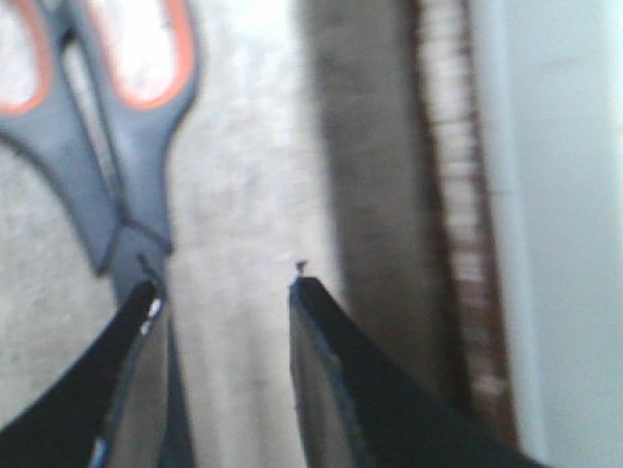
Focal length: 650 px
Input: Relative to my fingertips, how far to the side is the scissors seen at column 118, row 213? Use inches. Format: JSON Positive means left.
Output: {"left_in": 1.3}
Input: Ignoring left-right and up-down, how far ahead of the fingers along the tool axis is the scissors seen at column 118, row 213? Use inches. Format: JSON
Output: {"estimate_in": 2.6}
